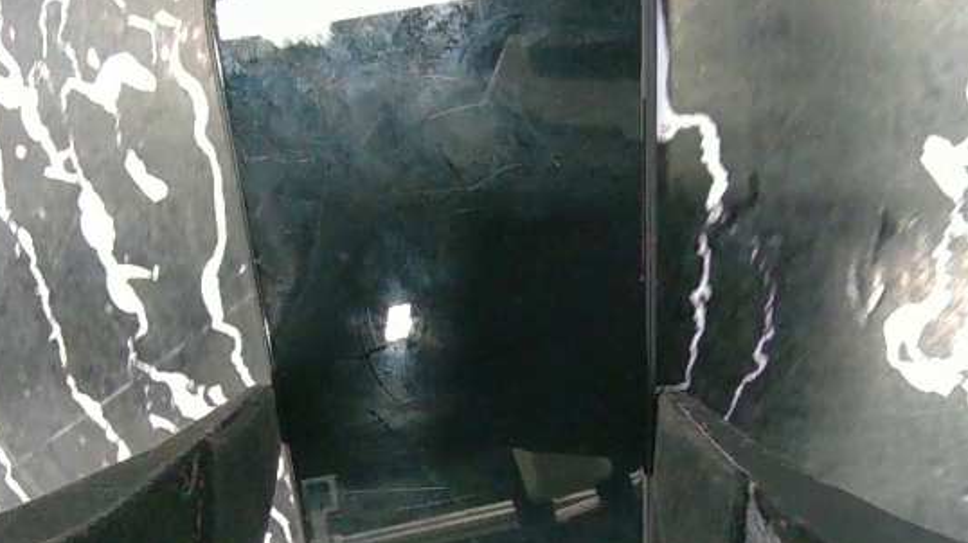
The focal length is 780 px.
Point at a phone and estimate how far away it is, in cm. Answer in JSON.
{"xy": [436, 47], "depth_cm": 12.4}
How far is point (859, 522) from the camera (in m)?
0.082
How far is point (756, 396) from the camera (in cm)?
14.6
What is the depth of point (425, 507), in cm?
15.1
